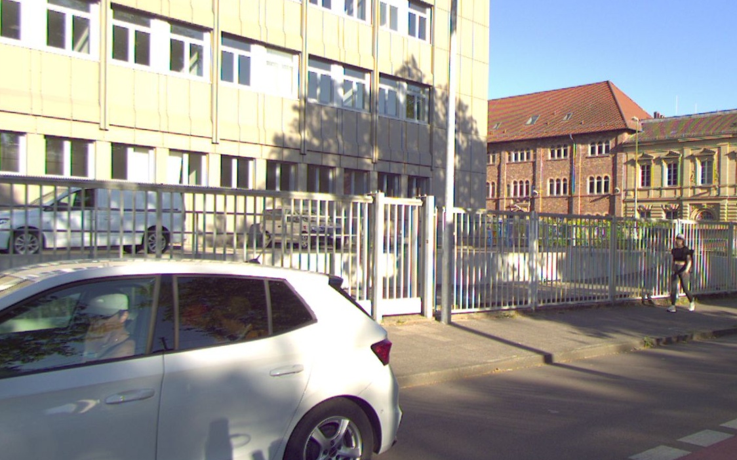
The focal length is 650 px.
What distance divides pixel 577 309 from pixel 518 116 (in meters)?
60.5

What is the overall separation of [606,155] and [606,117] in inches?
142

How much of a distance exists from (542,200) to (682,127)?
15.0m

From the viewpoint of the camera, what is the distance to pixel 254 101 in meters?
30.9

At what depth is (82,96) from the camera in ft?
84.9

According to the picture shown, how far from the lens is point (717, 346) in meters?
9.48

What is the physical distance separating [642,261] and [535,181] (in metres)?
46.0

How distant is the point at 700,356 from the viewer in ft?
27.8

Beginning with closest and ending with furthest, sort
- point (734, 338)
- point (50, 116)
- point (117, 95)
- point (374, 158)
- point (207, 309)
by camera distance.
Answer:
point (207, 309), point (734, 338), point (50, 116), point (117, 95), point (374, 158)

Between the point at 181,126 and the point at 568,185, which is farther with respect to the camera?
the point at 568,185

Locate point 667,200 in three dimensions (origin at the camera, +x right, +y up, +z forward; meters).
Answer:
(26.59, 2.53, 55.82)

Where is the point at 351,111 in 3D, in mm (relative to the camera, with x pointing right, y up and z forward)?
(-818, 6026, 34608)

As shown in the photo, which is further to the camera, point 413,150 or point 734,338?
point 413,150

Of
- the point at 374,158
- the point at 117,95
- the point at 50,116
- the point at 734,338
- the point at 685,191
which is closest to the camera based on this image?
the point at 734,338

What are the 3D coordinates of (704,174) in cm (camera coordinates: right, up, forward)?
(2867, 454, 5346)

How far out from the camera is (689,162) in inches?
2133

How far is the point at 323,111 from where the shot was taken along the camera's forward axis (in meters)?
33.4

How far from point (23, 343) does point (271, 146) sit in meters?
27.4

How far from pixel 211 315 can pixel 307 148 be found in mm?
28870

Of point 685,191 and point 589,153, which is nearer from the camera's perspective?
point 685,191

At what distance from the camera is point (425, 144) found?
38289mm

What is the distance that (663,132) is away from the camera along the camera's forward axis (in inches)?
2232

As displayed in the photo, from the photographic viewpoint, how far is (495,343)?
903 centimetres
